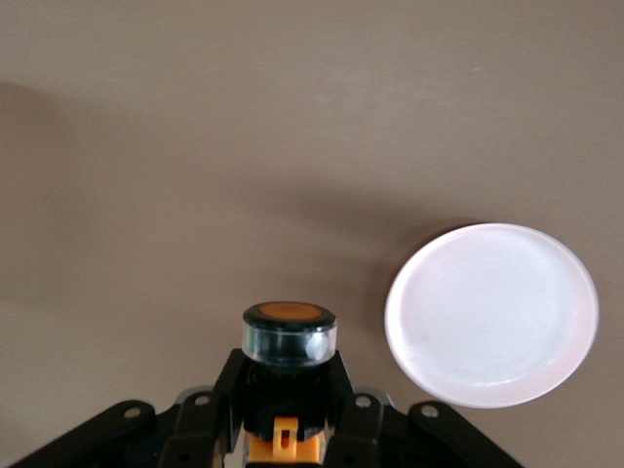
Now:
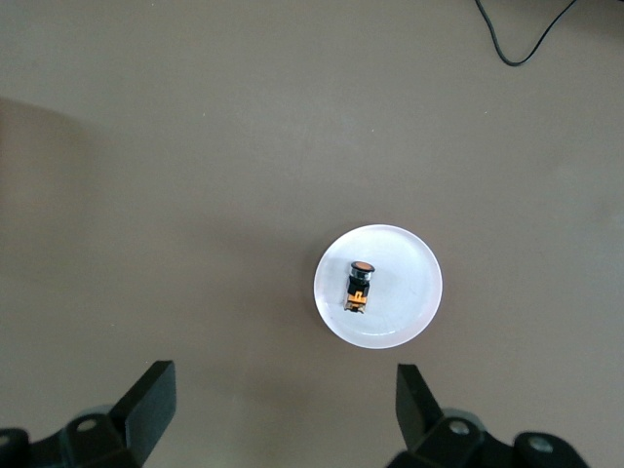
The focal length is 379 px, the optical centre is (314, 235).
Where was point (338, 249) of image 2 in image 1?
[423, 261]
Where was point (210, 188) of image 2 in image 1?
[229, 175]
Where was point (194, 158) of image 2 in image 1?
[204, 132]
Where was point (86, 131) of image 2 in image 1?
[60, 103]
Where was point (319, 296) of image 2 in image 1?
[393, 329]
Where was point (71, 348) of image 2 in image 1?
[77, 383]
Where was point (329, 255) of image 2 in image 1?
[408, 272]
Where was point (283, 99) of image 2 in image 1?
[330, 29]
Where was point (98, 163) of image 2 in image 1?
[81, 147]
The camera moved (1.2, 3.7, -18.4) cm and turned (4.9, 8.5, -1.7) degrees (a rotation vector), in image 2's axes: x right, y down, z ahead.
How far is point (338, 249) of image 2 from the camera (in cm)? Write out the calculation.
In image 1: (423, 261)
Lens distortion: small
With the camera's turn undone = (423, 261) rotated by (-4.9, -8.5, 1.7) degrees = (364, 295)
Disparity in y = 295 − 249 = 46 px
Pixels from centre = 295 − 235 = 60 px
Depth = (focal length × move down − pixels from centre × move ahead) ÷ disparity = (379 × 3.7 − 60 × (-18.4)) ÷ 46 = (1402.3 − (-1104)) ÷ 46 = 2506.3 ÷ 46 = 54.5 cm
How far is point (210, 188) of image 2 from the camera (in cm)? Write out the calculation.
In image 1: (229, 175)
Lens distortion: small
With the camera's turn undone = (229, 175) rotated by (-4.9, -8.5, 1.7) degrees = (170, 203)
Disparity in x = 170 − 210 = -40 px
Pixels from centre = 170 − 314 = -144 px
Depth = (focal length × move right − pixels from centre × move ahead) ÷ disparity = (379 × 1.2 − (-144) × (-18.4)) ÷ (-40) = (454.8 − 2649.6) ÷ (-40) = -2194.8 ÷ (-40) = 54.9 cm
